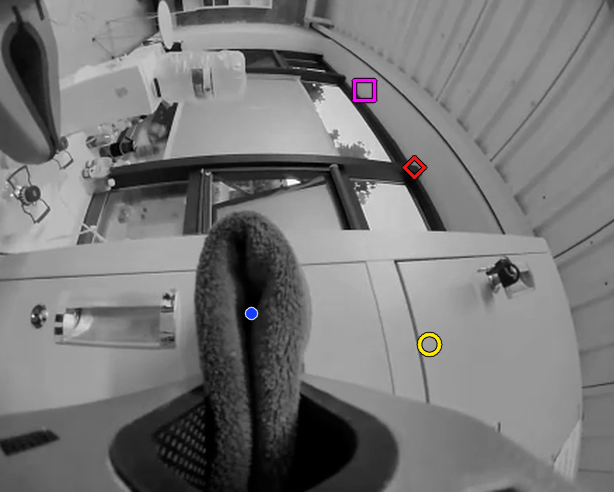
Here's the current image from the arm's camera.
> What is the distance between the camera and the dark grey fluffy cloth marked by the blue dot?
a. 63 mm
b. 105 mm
a
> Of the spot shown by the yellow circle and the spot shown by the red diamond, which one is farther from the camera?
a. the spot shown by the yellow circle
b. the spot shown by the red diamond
b
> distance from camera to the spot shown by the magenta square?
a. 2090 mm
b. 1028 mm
a
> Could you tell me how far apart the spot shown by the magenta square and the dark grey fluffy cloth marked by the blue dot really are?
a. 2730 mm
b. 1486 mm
a
